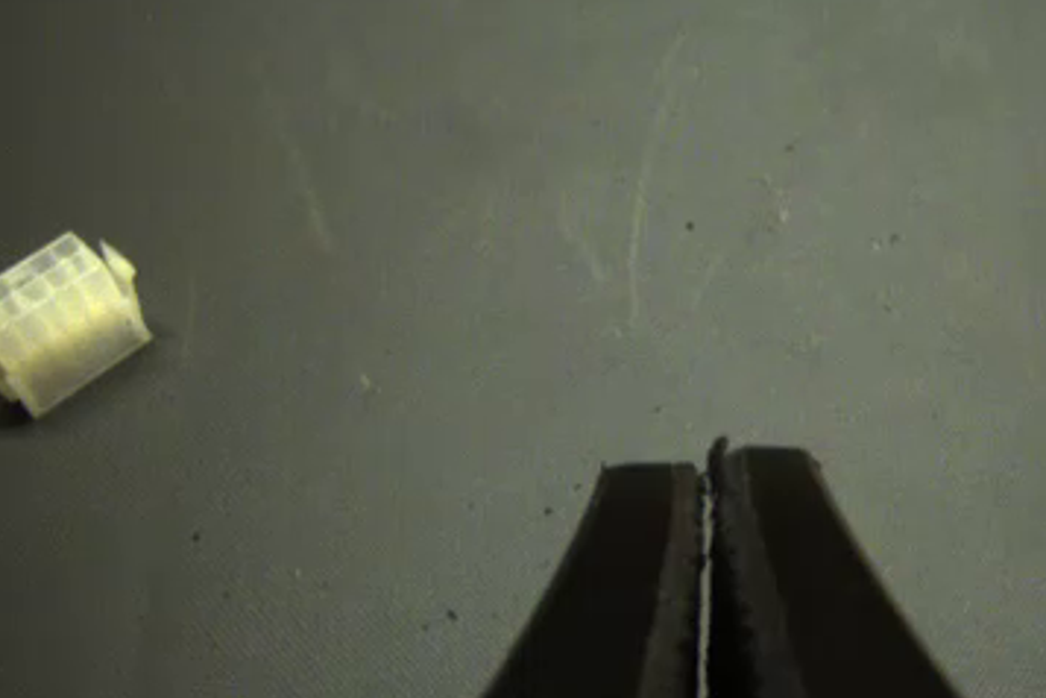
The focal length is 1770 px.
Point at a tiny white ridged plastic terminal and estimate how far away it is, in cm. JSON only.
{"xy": [54, 324], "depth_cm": 27.4}
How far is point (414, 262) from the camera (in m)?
0.308
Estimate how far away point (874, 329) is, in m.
0.308
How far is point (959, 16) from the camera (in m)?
0.359
